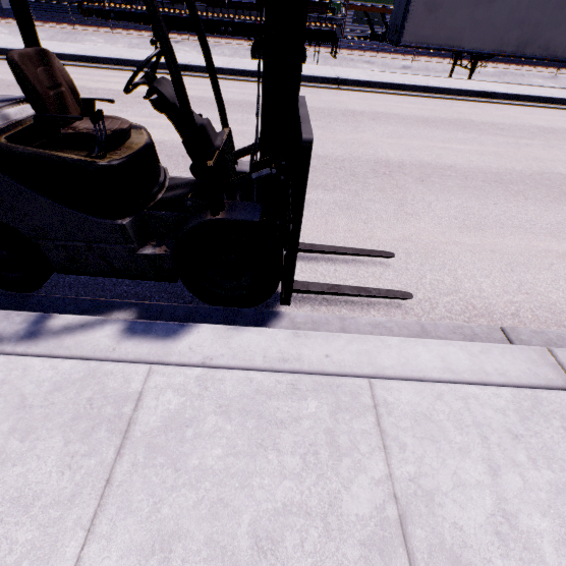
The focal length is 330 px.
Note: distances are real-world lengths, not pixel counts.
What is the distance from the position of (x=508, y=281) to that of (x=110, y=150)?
3.63m

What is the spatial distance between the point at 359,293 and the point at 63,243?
2261 mm

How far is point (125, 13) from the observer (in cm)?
1360

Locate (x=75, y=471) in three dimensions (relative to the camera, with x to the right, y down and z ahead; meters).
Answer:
(-0.90, 0.82, 1.35)

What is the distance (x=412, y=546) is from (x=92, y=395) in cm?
163

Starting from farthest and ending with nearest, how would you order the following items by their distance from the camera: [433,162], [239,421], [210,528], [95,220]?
[433,162] → [95,220] → [239,421] → [210,528]

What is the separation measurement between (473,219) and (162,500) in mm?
4513

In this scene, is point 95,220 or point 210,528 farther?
point 95,220

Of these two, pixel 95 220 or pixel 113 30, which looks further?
pixel 113 30

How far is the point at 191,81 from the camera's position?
10029 mm

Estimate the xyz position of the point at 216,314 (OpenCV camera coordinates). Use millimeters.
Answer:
(-507, 242, 2449)

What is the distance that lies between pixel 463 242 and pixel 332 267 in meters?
1.70

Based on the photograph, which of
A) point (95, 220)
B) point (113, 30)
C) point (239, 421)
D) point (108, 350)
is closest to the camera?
point (239, 421)

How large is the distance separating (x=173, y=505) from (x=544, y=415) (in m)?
1.96

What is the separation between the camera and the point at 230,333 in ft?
6.64

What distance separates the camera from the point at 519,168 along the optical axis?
19.9 ft

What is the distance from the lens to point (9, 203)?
2074mm

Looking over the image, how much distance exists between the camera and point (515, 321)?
9.18 feet

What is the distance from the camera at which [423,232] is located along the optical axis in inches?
153

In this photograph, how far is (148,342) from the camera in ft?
6.26

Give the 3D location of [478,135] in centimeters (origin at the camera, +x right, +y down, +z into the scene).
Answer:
(443, -330, 767)

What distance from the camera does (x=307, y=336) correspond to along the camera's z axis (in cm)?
206
